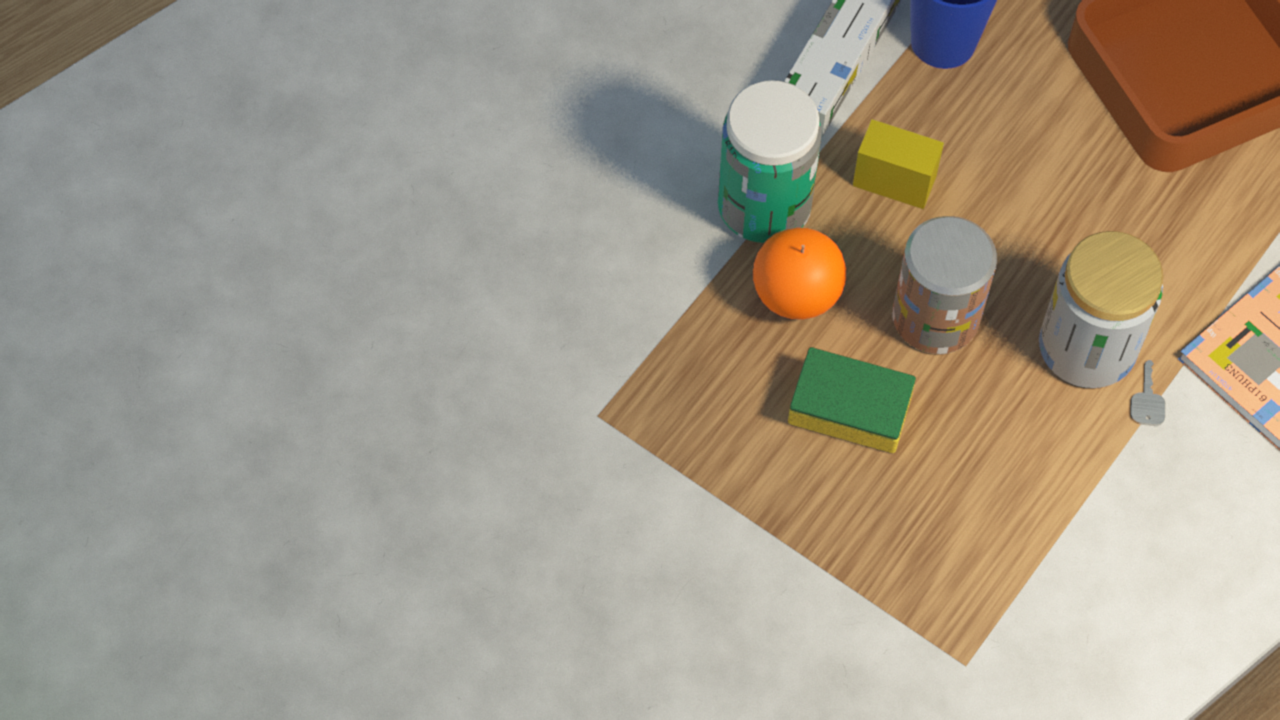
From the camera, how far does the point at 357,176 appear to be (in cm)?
207.1

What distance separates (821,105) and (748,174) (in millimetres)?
152

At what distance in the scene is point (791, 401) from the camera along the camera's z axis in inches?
76.29

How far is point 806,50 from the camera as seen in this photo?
2.089 metres

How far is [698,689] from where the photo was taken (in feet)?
6.092

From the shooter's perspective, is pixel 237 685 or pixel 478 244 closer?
pixel 237 685

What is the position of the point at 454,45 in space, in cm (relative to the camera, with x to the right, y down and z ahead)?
(-16.7, -28.3, 213.6)

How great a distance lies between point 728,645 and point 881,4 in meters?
0.610

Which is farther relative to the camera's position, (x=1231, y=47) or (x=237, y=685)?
(x=1231, y=47)

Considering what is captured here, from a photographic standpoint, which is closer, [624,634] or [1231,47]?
[624,634]

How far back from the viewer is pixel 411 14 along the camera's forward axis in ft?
7.057

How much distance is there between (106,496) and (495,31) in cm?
55.1

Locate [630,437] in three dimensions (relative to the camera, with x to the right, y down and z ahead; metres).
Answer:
(-0.008, 0.064, 1.956)

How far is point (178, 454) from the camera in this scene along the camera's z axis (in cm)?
194.7

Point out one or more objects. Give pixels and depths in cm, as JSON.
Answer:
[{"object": "sponge", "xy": [851, 399], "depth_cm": 193.8}, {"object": "jar", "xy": [768, 160], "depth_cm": 192.5}]

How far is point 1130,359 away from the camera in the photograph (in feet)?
6.390

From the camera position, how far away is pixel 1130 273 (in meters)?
1.882

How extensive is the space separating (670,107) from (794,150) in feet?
0.710
